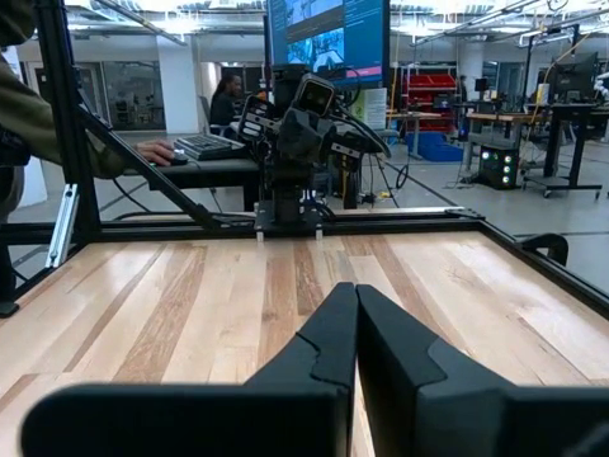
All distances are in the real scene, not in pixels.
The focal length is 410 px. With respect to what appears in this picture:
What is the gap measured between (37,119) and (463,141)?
4852 millimetres

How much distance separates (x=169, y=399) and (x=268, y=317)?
448mm

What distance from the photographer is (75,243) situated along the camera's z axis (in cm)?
69.3

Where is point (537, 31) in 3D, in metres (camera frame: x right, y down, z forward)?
(2.652, -2.246, 4.559)

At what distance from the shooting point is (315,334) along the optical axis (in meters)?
0.075

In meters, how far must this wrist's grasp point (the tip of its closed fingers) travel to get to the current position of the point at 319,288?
0.446

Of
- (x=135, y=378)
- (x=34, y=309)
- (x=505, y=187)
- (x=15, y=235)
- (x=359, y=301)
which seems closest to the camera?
(x=359, y=301)

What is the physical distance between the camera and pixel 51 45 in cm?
59.6

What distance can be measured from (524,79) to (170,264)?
16.764 ft

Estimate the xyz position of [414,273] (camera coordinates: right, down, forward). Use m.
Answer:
(0.161, 0.066, 0.596)

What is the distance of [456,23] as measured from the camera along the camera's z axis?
4662 mm

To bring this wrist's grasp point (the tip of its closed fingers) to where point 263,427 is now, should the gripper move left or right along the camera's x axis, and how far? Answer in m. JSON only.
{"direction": "left", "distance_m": 0.018}

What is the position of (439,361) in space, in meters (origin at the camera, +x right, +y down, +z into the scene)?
(0.022, 0.021, 0.065)

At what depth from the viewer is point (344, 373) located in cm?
6.2

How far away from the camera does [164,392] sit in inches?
1.44

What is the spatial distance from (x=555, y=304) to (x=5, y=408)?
58.9cm

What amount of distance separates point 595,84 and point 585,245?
2218 millimetres

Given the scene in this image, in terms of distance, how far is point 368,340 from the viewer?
0.085m

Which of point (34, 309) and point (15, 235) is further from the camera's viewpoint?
point (15, 235)

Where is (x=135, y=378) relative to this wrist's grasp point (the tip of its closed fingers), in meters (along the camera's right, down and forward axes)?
(-0.167, 0.117, 0.265)

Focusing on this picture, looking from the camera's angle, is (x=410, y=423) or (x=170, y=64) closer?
(x=410, y=423)

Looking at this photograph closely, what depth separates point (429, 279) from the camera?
1.881 feet

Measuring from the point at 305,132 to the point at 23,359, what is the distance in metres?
0.401

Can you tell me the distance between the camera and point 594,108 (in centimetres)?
392.2

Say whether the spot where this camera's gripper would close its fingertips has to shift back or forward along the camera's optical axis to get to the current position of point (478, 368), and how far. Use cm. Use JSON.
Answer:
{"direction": "back", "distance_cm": 4.5}

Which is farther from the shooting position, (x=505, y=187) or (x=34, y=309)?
(x=505, y=187)

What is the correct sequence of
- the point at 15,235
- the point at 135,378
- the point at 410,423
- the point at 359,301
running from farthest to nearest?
the point at 15,235 → the point at 135,378 → the point at 359,301 → the point at 410,423
